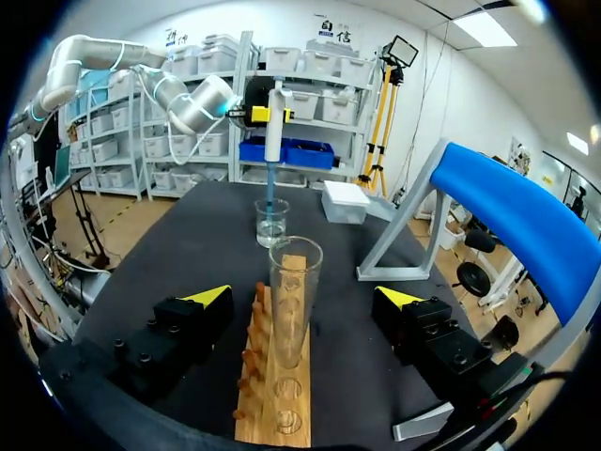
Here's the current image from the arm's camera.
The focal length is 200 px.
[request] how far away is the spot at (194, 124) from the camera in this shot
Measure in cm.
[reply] 41.2 cm
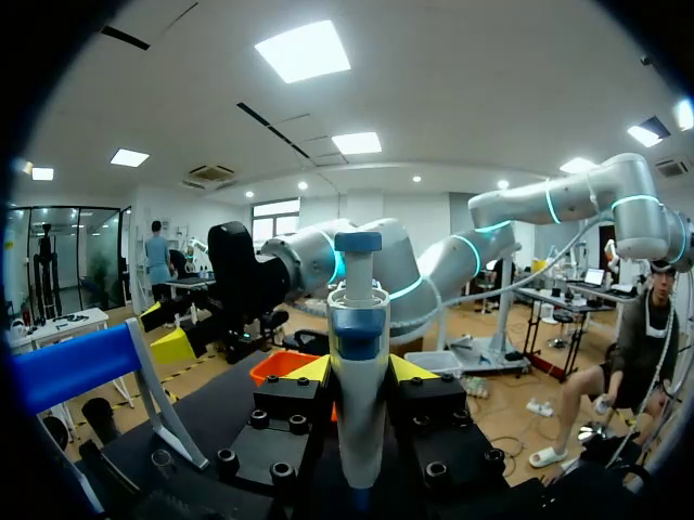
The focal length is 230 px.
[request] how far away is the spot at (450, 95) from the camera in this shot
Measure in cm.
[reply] 163.2 cm
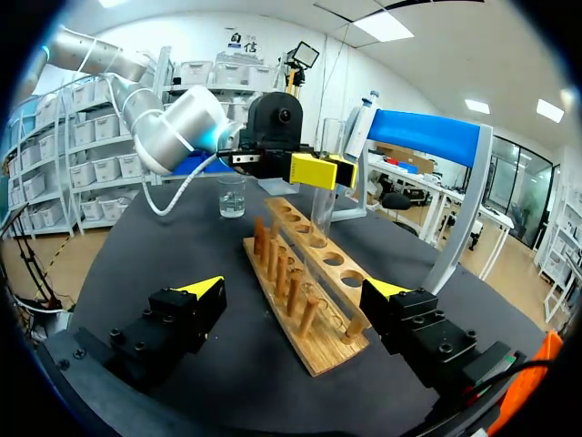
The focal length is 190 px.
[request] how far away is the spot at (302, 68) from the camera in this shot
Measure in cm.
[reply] 151.4 cm
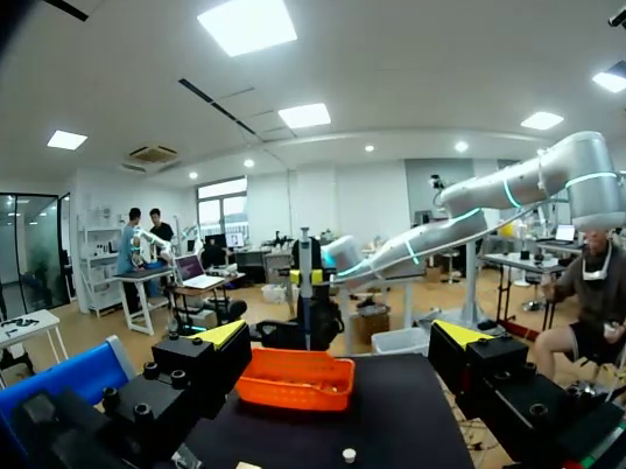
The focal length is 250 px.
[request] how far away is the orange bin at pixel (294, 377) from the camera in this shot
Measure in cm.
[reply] 60.2 cm
